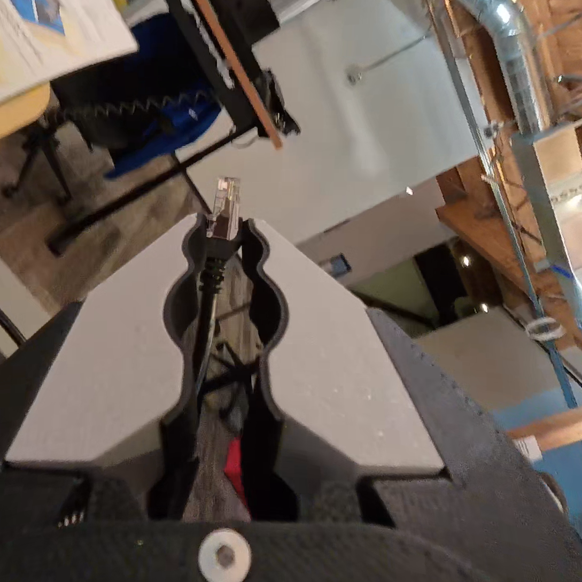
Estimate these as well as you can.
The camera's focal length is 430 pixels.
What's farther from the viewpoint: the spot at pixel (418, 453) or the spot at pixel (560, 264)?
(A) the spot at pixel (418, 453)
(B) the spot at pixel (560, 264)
(B)
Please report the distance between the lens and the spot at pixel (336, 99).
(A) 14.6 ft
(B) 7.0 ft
(A)
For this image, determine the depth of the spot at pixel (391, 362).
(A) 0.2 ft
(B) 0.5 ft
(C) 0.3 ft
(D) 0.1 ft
(C)
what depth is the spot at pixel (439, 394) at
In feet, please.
0.3 ft
